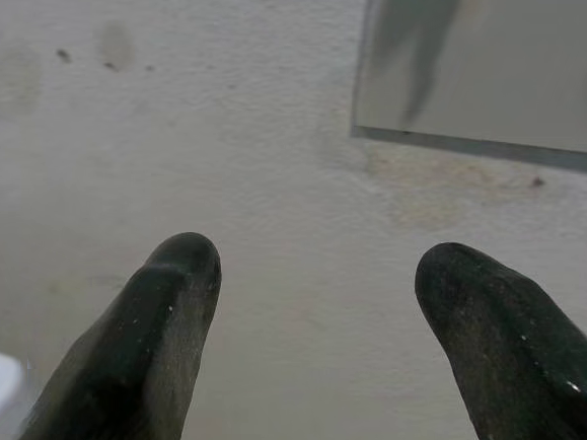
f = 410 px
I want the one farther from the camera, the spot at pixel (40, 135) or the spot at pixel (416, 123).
spot at pixel (40, 135)
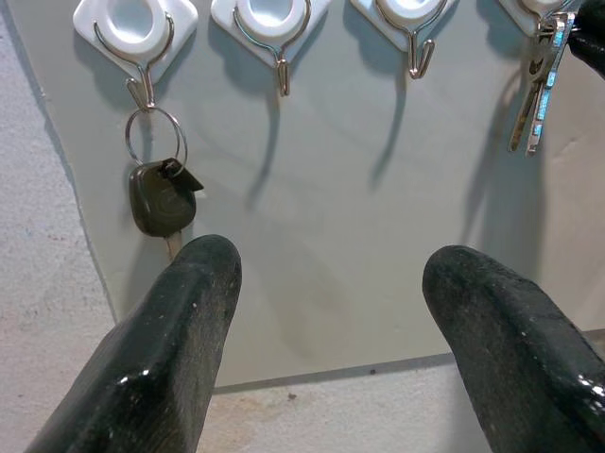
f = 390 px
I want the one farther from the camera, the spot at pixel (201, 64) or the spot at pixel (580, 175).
spot at pixel (580, 175)
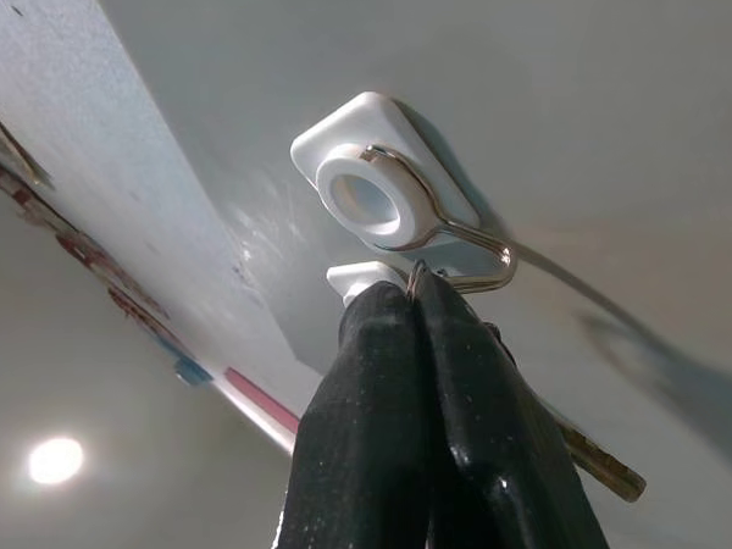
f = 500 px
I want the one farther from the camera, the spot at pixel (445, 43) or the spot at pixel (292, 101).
spot at pixel (292, 101)
